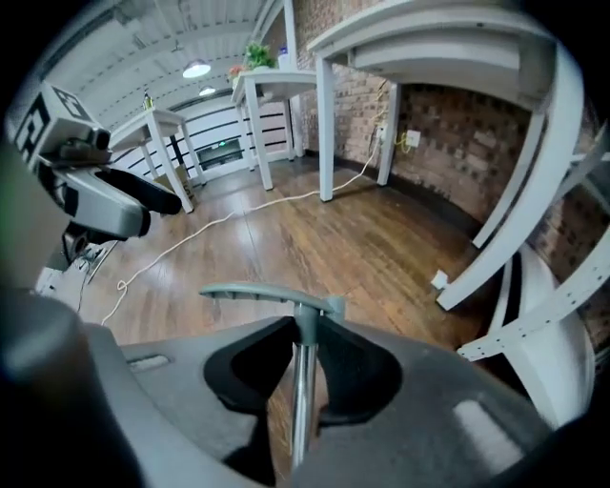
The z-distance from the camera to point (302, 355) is 10 cm.
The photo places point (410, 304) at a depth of 37 cm.
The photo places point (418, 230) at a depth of 59 cm.
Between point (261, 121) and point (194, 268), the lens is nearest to point (194, 268).
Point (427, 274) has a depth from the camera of 43 cm.
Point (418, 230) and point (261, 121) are 196 cm apart.
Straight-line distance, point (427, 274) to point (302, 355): 55 cm.
